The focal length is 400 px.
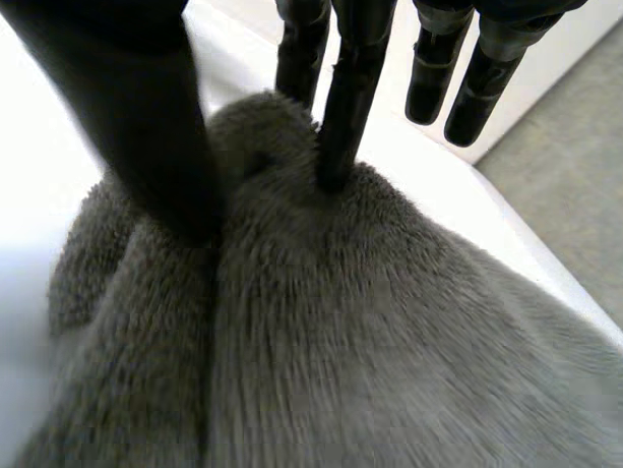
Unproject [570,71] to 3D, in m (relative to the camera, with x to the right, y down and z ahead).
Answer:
(0.505, -0.316, 0.776)

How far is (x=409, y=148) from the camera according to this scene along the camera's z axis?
2.066ft

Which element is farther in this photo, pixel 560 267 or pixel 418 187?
pixel 560 267

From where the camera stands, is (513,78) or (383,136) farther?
(513,78)

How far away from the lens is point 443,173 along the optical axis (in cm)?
64.0

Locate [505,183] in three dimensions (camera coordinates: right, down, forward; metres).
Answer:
(0.401, -0.104, 0.828)

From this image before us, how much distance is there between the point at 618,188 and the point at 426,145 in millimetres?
315

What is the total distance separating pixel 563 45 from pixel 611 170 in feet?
0.84

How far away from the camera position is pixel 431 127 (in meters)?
0.79

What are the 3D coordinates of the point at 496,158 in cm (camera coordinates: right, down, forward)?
(39.7, -16.3, 86.1)

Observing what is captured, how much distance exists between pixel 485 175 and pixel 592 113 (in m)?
0.22

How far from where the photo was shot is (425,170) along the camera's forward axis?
58.8 cm

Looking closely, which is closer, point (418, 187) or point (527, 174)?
point (418, 187)

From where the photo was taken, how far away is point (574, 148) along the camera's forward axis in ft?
2.40

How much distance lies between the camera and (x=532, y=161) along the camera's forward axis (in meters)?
0.80

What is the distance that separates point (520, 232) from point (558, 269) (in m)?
0.08

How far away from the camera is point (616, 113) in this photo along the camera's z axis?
691 mm

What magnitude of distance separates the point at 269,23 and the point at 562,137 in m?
0.59

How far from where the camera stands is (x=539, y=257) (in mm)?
620

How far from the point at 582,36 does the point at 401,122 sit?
36.1 centimetres

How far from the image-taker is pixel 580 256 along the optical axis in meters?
0.67
